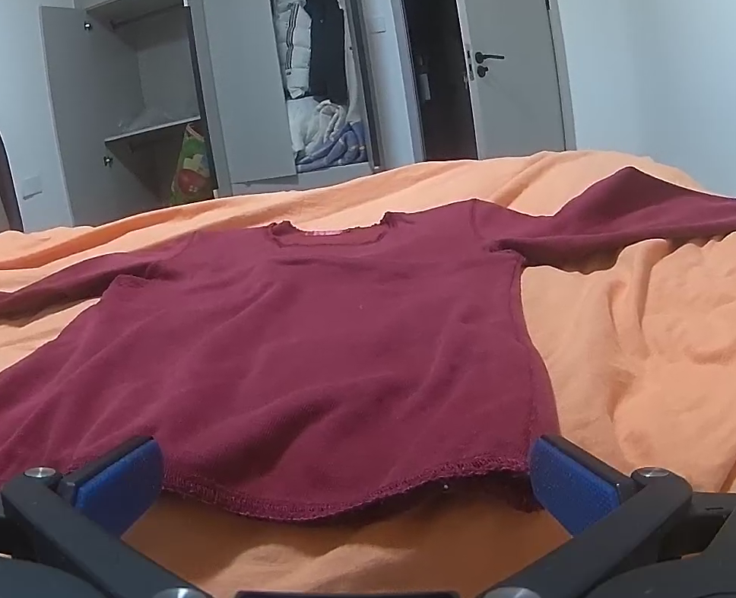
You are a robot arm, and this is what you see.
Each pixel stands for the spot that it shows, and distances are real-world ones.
Determine the distance from point [537, 97] to point [27, 199]. 8.7 feet.
What depth does the camera see point [27, 199] at? 8.3 feet.
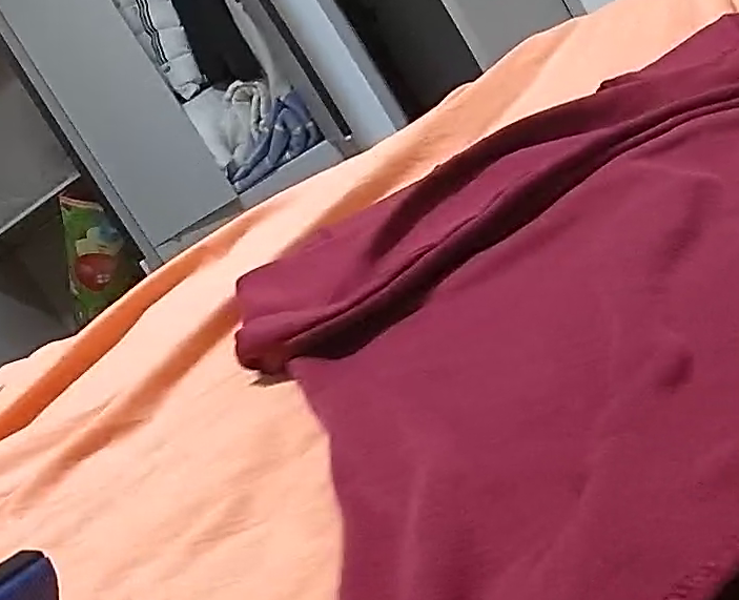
Determine the distance from point [228, 154] to point [132, 235]. 1.7 feet.
What depth does the camera see point [132, 235] at? 8.7 feet.
